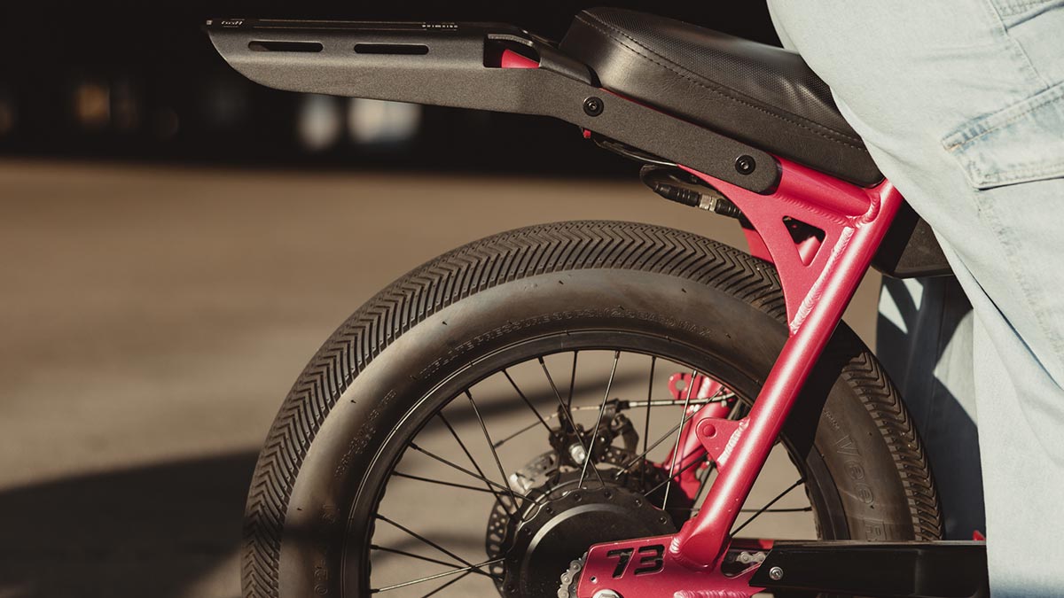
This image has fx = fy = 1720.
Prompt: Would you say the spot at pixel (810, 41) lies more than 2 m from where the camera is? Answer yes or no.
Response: no

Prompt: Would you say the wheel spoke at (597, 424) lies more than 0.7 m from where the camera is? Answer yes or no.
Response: yes

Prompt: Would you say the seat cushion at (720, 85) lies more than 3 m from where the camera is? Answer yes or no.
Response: no

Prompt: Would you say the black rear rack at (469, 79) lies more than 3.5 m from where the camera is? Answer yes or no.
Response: no

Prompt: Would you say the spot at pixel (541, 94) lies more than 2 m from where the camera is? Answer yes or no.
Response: no

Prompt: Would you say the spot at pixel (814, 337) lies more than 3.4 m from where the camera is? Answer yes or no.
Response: no

